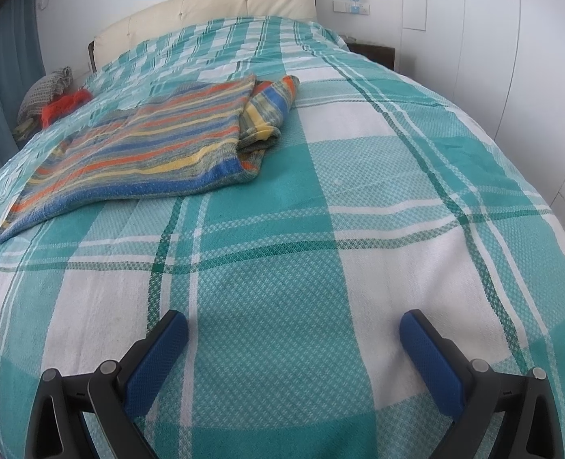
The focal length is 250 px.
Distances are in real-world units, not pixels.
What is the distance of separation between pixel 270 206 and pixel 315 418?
10.7cm

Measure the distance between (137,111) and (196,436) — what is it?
16.38 inches

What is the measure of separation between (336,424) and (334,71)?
15.97 inches

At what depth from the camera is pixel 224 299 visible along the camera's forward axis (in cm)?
10.4

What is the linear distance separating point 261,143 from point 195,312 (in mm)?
134

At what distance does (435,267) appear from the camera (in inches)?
3.98

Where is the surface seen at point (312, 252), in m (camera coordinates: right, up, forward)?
(0.014, -0.011, 0.115)

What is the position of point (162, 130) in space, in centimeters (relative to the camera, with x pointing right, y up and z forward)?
(-12.6, 10.4, 22.6)

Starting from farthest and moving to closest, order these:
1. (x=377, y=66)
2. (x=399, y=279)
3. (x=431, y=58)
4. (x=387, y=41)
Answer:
1. (x=387, y=41)
2. (x=431, y=58)
3. (x=377, y=66)
4. (x=399, y=279)

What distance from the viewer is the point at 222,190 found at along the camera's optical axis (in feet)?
0.513

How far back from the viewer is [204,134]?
197 mm

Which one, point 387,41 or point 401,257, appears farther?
point 387,41

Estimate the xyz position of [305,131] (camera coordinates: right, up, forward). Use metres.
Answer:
(0.018, 0.080, 0.193)

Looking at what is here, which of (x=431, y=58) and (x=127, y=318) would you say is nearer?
(x=127, y=318)

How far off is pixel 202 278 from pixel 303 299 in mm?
49

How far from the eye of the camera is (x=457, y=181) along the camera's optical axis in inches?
5.39

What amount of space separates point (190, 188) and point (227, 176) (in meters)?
0.027

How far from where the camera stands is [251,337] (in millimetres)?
92

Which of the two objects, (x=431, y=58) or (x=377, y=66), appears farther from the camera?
(x=431, y=58)

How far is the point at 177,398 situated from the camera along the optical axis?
0.075 metres

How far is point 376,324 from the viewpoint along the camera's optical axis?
8.8 centimetres

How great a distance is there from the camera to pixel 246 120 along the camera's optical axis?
206 millimetres

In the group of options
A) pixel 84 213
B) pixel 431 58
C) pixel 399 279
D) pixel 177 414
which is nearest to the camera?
pixel 177 414
